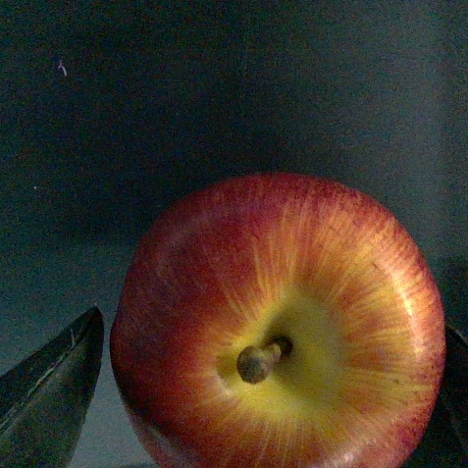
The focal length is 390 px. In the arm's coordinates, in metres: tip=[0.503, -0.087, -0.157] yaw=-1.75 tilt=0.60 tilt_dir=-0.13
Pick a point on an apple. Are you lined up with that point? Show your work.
Apple: pixel (213, 282)
Going straight down, the gripper lands at: (262, 325)
Error right in the picture ≈ -0.011 m
Error up in the picture ≈ 0.011 m
Picture right, in the arm's axes = (cos(yaw), sin(yaw)) = (cos(-1.75), sin(-1.75)) = (-0.178, -0.984)
Picture up, in the arm's axes = (-sin(yaw), cos(yaw)) = (0.984, -0.178)
Move = error right * picture right + error up * picture up = -0.011 * (-0.178, -0.984) + 0.011 * (0.984, -0.178) = (0.013, 0.009) m
Goal = tip + move = (0.503, -0.087) + (0.013, 0.009) = (0.516, -0.078) m
Length of the move = sqrt(0.013^2 + 0.009^2) = 0.016 m
Lined up (within 0.02 m)? 0.016 < 0.02, so yes
